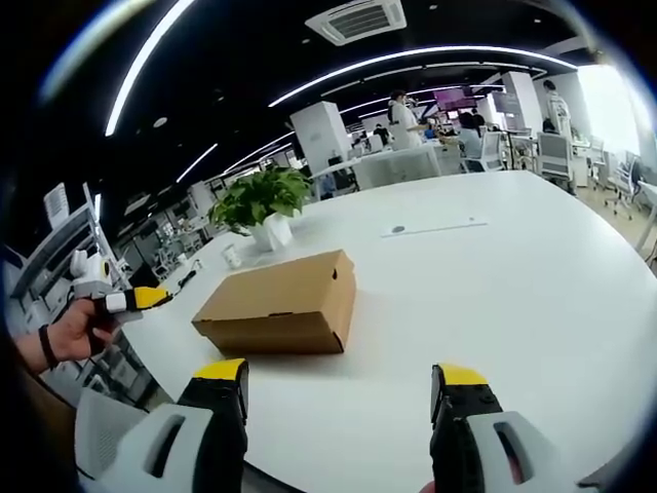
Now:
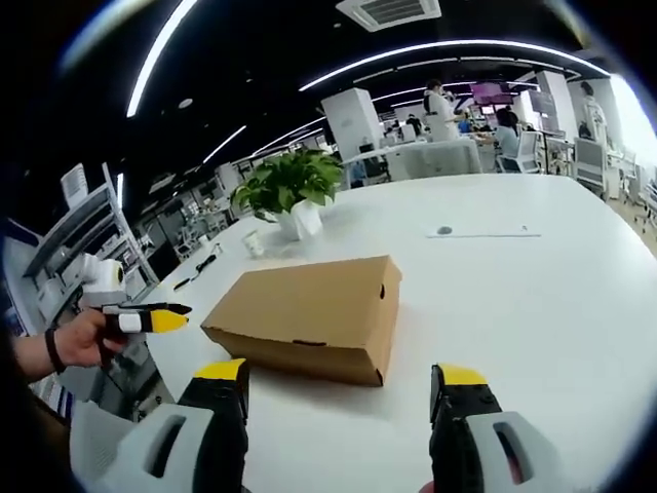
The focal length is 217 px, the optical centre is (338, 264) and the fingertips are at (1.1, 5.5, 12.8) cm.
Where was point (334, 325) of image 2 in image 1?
[298, 300]
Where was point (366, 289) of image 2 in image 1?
[322, 273]
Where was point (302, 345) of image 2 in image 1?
[274, 317]
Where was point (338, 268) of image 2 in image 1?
[302, 262]
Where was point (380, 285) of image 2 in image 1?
[332, 269]
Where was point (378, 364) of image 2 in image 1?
[334, 327]
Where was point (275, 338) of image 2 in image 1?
[255, 316]
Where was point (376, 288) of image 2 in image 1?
[329, 271]
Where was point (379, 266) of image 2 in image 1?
[333, 257]
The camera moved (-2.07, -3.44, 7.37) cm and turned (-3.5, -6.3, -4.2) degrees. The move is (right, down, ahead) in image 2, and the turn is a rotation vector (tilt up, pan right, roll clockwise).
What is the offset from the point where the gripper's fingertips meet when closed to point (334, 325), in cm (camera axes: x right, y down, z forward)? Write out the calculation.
Match in image 1: (298, 300)
Lens distortion: small
Without the rotation = (298, 300) rotated by (3.5, 6.3, 4.2) degrees = (320, 284)
Parallax in y = 284 - 325 = -41 px
Pixels from centre = 284 - 264 = 20 px
Depth = (focal length × move down - pixels from centre × move ahead) / parallax = (217 × (-3.44) - 20 × 7.37) / (-41) = (-746.48 - 147.4) / (-41) = -893.88 / (-41) = 21.8 cm
Right of the camera = (x - centre x) × depth / focal length = (334 - 338) × 21.8 / 217 = -0.4 cm
Down from the camera = (y - centre y) × depth / focal length = (325 - 264) × 21.8 / 217 = 6.1 cm
Offset = (right, down, depth) - fingertips = (-0.4, 6.1, 21.8) - (1.1, 5.5, 12.8) = (-1.5, 0.6, 9.0) cm
Between the fingers? no
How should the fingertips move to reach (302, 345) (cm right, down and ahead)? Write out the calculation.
Match in image 1: (274, 317)
Lens distortion: small
Without the rotation = (274, 317) rotated by (3.5, 6.3, 4.2) degrees = (297, 298)
Parallax in y = 298 - 345 = -47 px
Pixels from centre = 298 - 264 = 34 px
Depth = (focal length × move down - pixels from centre × move ahead) / parallax = (217 × (-3.44) - 34 × 7.37) / (-47) = (-746.48 - 250.58) / (-47) = -997.06 / (-47) = 21.2 cm
Right of the camera ≈ -3.8 cm
Down from the camera ≈ 8.4 cm
Offset = (right, down, depth) - fingertips = (-3.8, 8.4, 21.2) - (1.1, 5.5, 12.8) = (-4.9, 2.9, 8.4) cm
Between the fingers? no
